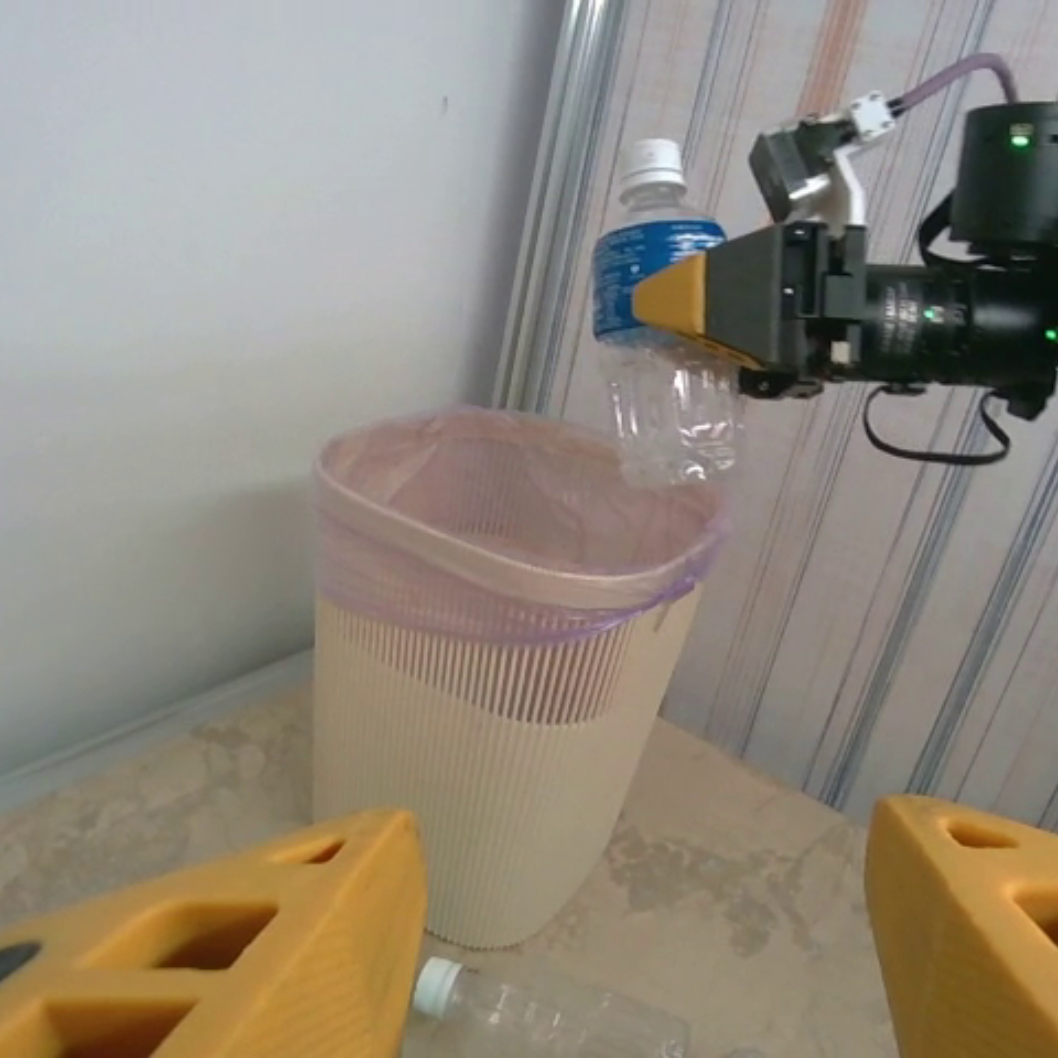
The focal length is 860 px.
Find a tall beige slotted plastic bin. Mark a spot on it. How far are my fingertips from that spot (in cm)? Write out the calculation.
Where the fingertips would meet: pixel (637, 836), depth ≈ 9.4 cm
Tall beige slotted plastic bin: pixel (497, 728), depth ≈ 49.8 cm
Forward = object depth - fingertip depth = 49.8 - 9.4 = 40.4 cm
Right of the fingertips ≈ -7.8 cm
Down from the fingertips ≈ 8.5 cm
Distance = sqrt(forward^2 + right^2 + down^2) = sqrt(40.4^2 + (-7.8)^2 + 8.5^2) = 42.0 cm
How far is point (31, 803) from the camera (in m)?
0.61
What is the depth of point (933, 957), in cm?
7.4
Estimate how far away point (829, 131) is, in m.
0.39
